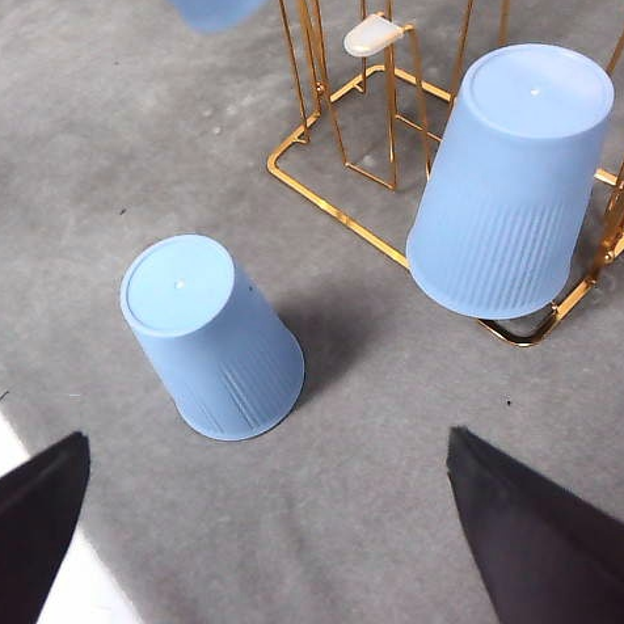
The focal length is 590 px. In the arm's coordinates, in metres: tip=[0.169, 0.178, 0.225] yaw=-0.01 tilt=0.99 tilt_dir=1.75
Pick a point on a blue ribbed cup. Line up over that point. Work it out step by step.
Blue ribbed cup: pixel (507, 194)
Going straight down, the gripper lands at: (379, 598)
Gap right in the image ≈ 0.074 m
Gap up in the image ≈ 0.117 m
Image right, in the arm's axes = (cos(yaw), sin(yaw)) = (cos(-0.01), sin(-0.01)) = (1.000, -0.010)
Image up, in the arm's axes = (-sin(yaw), cos(yaw)) = (0.010, 1.000)
Move = gap right × image right + gap up × image up = 0.074 × (1.000, -0.010) + 0.117 × (0.010, 1.000) = (0.075, 0.116) m
Goal = tip + move = (0.169, 0.178) + (0.075, 0.116) = (0.244, 0.294) m
Distance to move = √(0.075² + 0.116²) = 0.138 m
Lined up before moving (within 0.02 m)? 0.138 ≥ 0.02, so no
